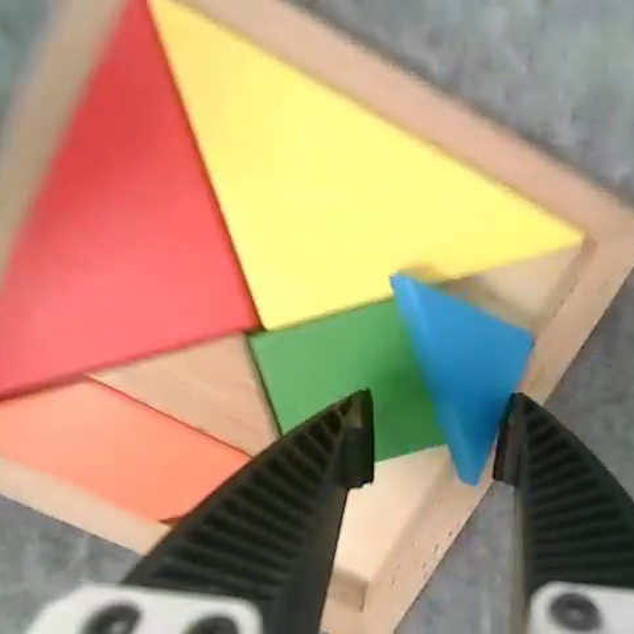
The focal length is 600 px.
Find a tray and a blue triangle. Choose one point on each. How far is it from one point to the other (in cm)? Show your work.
Tray: at (609, 264), depth ≈ 12.7 cm
Blue triangle: at (466, 358), depth ≈ 12.5 cm
Gap in the image plane ≈ 3.6 cm
Depth gap = 12.7 - 12.5 = 0.2 cm
Total distance = √(gap in the image plane² + depth gap²) = √(3.6² + 0.2²) = 3.6 cm
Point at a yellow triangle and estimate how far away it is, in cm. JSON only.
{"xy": [333, 225], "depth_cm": 12.4}
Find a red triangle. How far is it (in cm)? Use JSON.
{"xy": [108, 252], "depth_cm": 12.4}
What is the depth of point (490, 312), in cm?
13.4
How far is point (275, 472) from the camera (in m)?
0.099
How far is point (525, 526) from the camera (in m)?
0.090
